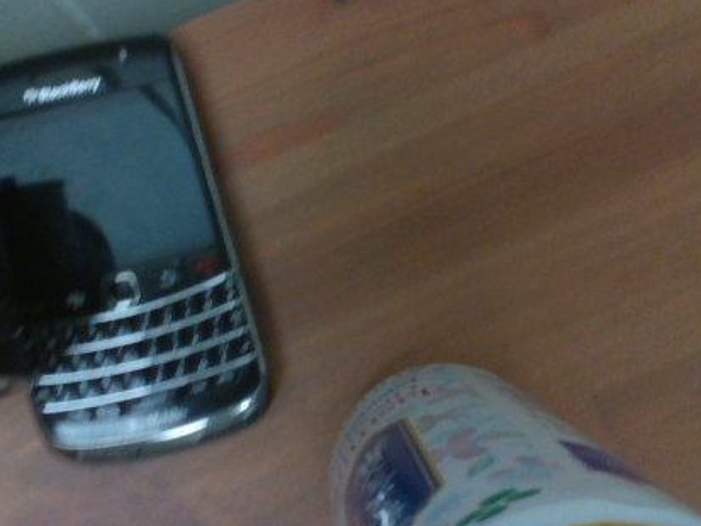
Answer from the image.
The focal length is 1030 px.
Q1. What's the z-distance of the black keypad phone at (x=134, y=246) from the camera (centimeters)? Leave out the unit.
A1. 26.7

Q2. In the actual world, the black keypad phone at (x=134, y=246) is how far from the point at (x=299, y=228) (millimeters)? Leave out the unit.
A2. 45

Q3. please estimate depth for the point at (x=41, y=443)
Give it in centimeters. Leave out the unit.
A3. 27.6

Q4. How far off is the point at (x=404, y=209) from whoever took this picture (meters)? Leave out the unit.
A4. 0.282

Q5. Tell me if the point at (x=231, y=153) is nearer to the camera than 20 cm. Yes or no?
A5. No

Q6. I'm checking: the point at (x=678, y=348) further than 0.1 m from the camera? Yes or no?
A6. Yes

